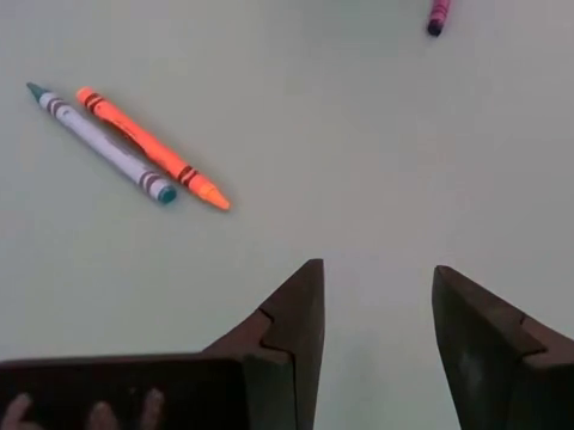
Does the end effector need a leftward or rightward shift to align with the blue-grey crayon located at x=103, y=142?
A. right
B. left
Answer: B.
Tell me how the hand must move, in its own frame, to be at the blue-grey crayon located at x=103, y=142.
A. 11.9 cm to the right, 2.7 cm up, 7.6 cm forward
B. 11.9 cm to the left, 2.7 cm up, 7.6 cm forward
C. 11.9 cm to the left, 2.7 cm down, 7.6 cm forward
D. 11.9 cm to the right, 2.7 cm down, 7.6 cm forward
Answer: B.
